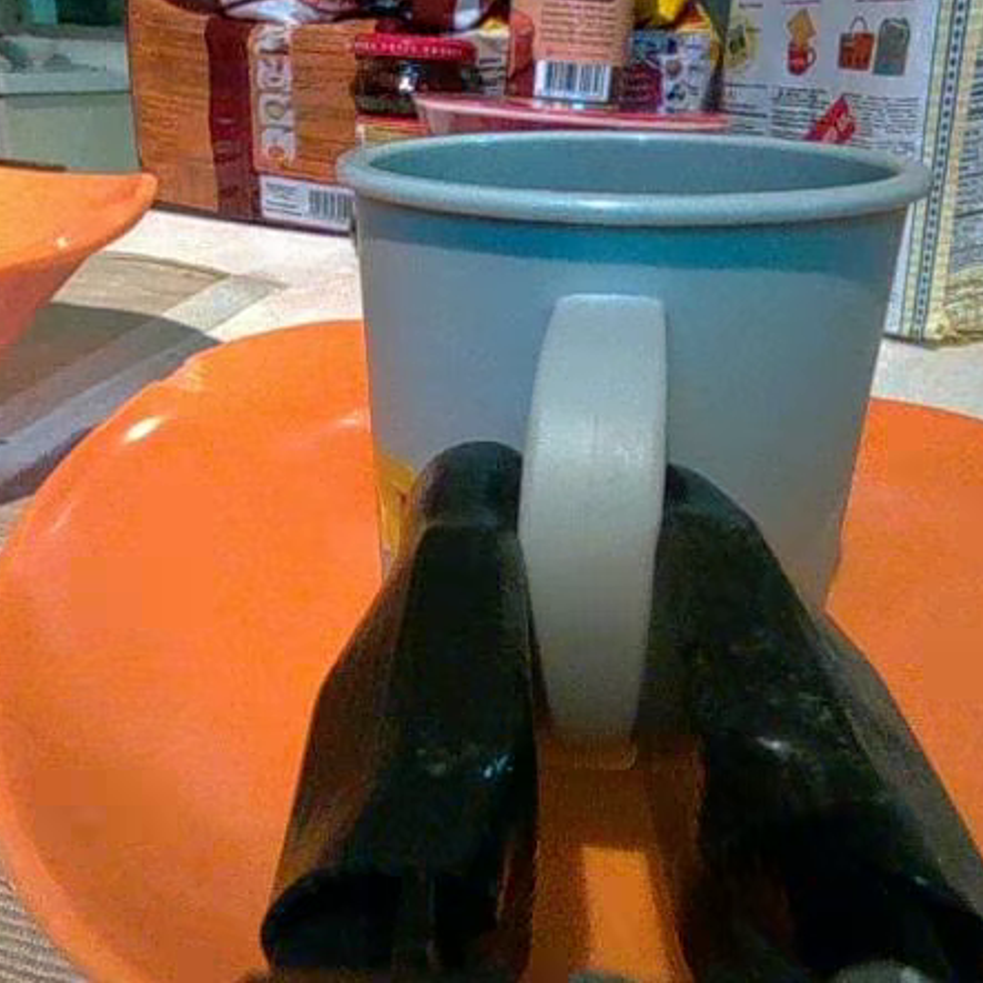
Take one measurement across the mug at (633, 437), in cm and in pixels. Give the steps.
Real size ≈ 7.0 cm
Endpoints: (376, 437), (857, 437)
Apparent size = 857 − 376 = 481 px
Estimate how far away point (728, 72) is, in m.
0.412
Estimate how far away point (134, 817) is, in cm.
10.8
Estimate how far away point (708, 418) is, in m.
0.109
